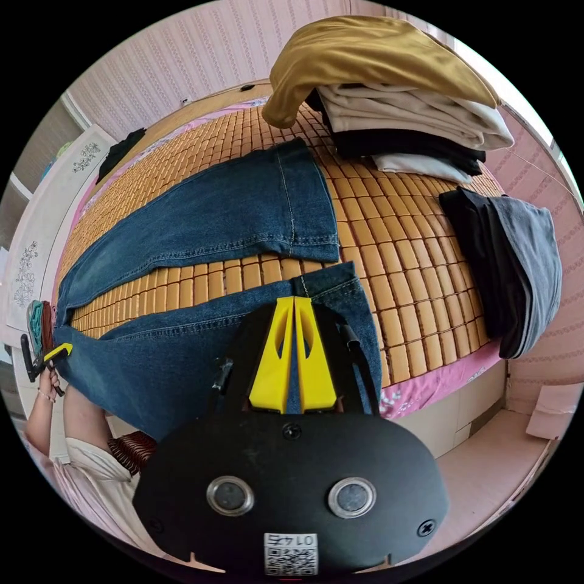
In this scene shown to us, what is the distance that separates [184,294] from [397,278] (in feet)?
0.84

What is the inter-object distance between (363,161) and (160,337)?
0.40 metres

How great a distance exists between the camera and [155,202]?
0.818 feet

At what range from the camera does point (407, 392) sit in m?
0.14

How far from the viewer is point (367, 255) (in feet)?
0.59

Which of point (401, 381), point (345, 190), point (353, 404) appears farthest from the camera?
point (345, 190)

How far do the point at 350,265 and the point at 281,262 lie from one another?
0.244 feet

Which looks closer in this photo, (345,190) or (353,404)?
(353,404)

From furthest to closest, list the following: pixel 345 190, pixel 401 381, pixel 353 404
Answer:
pixel 345 190 → pixel 401 381 → pixel 353 404

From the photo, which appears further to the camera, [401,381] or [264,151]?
[264,151]

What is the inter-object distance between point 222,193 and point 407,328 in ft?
1.01

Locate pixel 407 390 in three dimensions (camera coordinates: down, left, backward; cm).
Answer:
(9.7, -12.1, -14.4)

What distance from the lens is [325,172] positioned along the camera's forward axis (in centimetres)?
21.5

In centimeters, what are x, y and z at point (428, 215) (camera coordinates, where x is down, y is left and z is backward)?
(-11.9, -19.1, -18.1)

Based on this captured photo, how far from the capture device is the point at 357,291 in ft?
0.52

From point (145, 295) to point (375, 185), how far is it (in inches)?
14.99

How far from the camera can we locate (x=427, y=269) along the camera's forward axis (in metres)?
0.17

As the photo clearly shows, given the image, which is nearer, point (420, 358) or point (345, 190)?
point (420, 358)

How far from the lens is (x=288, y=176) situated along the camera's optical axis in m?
0.21

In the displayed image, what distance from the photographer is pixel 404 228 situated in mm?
181

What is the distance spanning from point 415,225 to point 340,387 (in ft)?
0.74

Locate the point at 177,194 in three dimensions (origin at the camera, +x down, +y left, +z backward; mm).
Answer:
(-197, 220, -241)

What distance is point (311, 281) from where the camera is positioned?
17.1 centimetres
